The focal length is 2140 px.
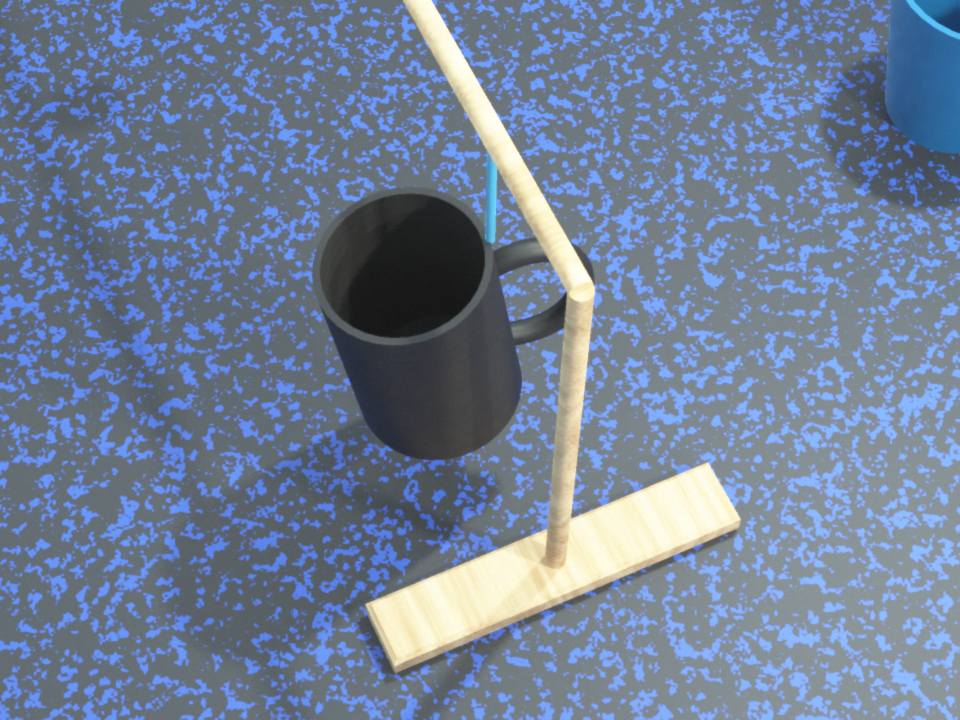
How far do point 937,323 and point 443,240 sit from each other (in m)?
0.258

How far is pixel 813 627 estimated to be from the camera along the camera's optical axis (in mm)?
893

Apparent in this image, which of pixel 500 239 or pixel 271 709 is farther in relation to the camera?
pixel 500 239

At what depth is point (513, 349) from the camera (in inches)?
33.61

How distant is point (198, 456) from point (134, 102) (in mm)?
196

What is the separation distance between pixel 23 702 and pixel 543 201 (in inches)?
12.62

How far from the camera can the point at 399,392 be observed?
0.818 m

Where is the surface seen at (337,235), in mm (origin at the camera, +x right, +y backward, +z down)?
(-54, -814, -47)

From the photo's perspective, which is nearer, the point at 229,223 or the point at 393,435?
the point at 393,435

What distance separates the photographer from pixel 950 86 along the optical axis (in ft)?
3.159

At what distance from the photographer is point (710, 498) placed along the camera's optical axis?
909 mm

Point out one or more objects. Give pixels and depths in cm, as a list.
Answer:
- mug (416,289): 87.6 cm

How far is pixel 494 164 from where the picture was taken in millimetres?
756

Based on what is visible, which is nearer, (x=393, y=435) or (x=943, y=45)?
(x=393, y=435)

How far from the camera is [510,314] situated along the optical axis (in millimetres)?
968

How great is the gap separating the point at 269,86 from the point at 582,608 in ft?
1.011

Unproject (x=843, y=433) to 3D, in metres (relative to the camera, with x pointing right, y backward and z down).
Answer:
(0.160, -0.939, 0.032)

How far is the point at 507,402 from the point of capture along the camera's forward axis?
86.2cm
